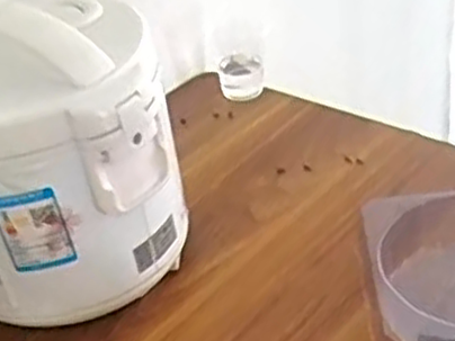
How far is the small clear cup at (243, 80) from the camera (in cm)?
90.4
